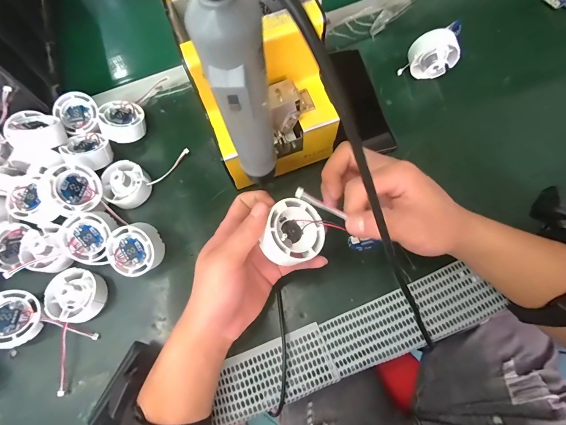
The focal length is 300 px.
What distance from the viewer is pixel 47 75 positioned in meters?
0.420

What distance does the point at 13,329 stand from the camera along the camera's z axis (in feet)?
0.972

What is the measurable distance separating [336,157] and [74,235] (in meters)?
0.290

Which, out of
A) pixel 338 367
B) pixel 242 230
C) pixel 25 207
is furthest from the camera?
pixel 25 207

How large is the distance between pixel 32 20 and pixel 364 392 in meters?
0.730

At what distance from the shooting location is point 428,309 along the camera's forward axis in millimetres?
305

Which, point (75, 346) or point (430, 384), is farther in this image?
point (430, 384)

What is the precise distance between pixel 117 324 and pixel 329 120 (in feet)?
1.023

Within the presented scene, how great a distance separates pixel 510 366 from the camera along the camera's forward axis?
1.330 ft

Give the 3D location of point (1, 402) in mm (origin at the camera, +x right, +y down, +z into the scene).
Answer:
(-298, 200, 307)

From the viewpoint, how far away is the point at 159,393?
0.765ft

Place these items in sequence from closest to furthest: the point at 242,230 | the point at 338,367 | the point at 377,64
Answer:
the point at 242,230 → the point at 338,367 → the point at 377,64

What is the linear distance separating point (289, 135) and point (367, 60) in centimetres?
19.9

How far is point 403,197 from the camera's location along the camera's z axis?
9.16 inches

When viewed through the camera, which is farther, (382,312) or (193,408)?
(382,312)

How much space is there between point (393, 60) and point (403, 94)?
1.95 inches

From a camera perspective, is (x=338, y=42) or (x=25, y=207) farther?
(x=338, y=42)

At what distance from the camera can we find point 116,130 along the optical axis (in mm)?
370

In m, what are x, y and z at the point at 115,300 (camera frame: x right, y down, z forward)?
(-0.189, 0.099, 0.333)

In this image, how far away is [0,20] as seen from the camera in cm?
36.2

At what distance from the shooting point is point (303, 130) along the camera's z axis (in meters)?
0.300

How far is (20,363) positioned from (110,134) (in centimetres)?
27.8

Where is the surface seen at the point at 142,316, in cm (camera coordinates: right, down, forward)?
(-15.6, 11.5, 32.8)
